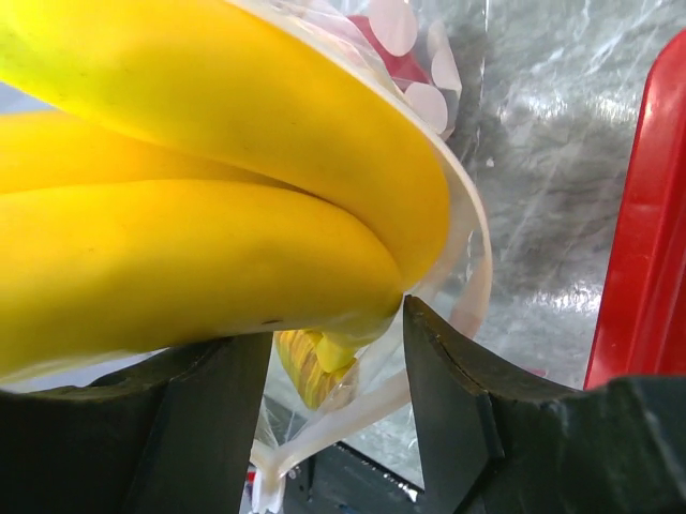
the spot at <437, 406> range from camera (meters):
0.090
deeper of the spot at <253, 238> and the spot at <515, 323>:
spot at <515, 323>
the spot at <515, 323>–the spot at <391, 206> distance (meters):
0.183
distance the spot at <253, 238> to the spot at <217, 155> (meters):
0.019
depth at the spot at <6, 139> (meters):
0.083
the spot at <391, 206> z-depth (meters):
0.112
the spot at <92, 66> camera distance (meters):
0.070
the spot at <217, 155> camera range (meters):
0.089
